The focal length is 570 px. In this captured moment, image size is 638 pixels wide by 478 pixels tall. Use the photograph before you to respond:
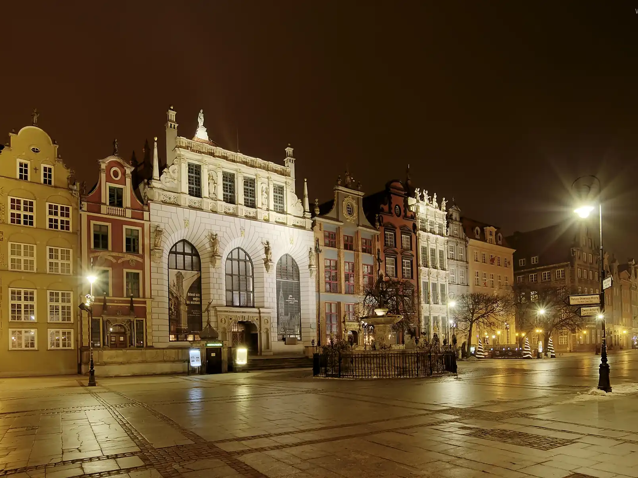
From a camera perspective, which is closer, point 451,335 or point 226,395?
point 226,395

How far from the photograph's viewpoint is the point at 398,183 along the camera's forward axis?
64741 millimetres

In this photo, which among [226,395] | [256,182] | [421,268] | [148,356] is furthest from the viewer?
[421,268]

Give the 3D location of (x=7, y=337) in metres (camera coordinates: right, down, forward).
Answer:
(-20.13, 6.39, 36.08)

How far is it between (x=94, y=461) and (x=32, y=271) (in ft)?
104

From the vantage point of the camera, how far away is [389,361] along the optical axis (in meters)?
28.9

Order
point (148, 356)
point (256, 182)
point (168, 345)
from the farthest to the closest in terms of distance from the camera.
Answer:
point (256, 182) → point (168, 345) → point (148, 356)

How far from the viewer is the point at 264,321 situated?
4939cm

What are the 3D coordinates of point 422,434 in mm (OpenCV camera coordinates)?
(2095, 3992, 11661)

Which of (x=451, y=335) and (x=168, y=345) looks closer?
(x=168, y=345)

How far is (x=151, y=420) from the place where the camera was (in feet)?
46.6

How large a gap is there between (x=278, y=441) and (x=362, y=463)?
2.44m

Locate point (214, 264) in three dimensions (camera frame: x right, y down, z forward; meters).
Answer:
(-8.62, 2.09, 46.50)

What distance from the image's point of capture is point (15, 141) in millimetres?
37908

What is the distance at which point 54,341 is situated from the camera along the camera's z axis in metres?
37.9

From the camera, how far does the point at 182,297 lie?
45103 millimetres

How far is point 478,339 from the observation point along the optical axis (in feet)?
227

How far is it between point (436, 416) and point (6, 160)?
113ft

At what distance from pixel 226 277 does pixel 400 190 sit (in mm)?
25551

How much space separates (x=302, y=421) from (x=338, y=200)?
148ft

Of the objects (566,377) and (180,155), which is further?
(180,155)

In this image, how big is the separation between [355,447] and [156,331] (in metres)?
34.7

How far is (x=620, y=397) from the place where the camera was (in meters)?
18.2
